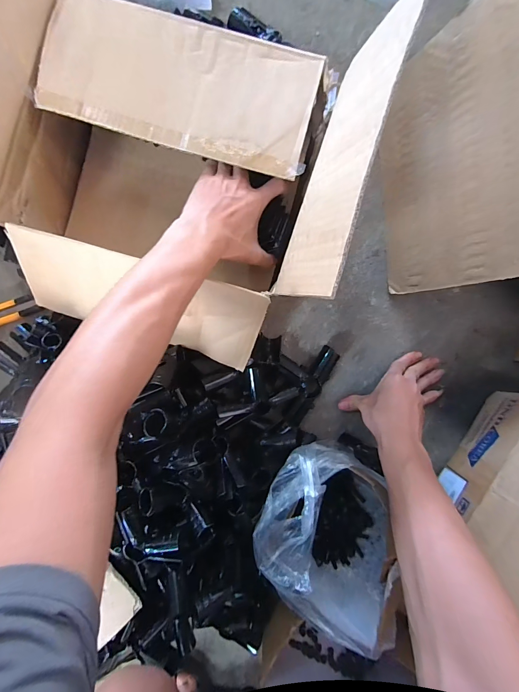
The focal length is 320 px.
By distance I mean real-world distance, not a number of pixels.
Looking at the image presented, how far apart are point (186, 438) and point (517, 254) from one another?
45.1 centimetres

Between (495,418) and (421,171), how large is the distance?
0.356m

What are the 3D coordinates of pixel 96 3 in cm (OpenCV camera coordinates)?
(-18.5, -39.1, 36.9)

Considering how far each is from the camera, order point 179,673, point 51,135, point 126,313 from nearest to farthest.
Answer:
1. point 126,313
2. point 51,135
3. point 179,673

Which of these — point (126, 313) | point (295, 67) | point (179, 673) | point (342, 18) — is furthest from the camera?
point (179, 673)

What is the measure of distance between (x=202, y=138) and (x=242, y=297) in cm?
18.8

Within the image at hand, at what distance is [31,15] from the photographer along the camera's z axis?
13.68 inches

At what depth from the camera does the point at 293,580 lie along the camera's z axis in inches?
15.77

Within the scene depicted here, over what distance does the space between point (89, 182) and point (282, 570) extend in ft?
1.900

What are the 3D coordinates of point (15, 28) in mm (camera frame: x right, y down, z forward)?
(-258, -335, 342)

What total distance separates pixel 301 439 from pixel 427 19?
27.41 inches

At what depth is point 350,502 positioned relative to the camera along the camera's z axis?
0.511 meters

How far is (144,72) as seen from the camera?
377mm

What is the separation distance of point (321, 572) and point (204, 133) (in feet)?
2.011

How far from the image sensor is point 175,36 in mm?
372

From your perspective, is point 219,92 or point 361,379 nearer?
point 219,92

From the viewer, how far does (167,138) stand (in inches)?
14.74

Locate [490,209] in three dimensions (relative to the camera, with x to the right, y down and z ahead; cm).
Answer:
(26.0, -15.3, 36.3)

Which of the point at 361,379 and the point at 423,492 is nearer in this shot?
the point at 423,492

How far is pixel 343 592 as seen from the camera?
1.521 ft

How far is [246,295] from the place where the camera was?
1.278 feet

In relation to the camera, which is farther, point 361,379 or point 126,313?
point 361,379

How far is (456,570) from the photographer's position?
0.273 m
